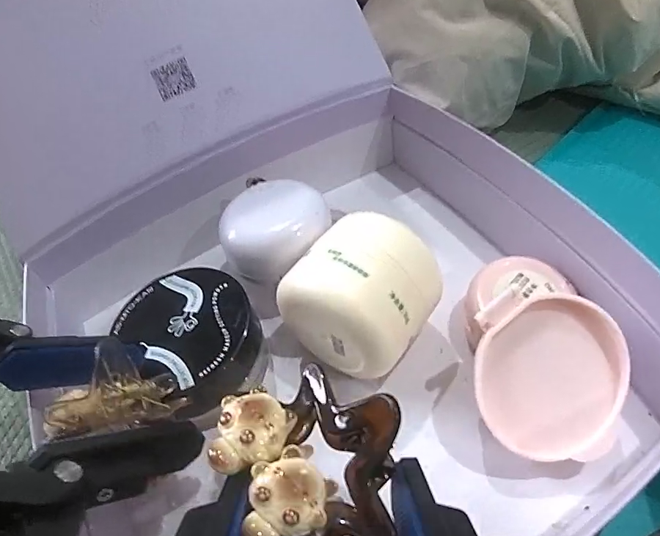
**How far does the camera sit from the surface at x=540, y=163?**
283 millimetres.

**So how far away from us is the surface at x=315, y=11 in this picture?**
222 millimetres.

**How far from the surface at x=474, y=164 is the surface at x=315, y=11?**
119 millimetres.

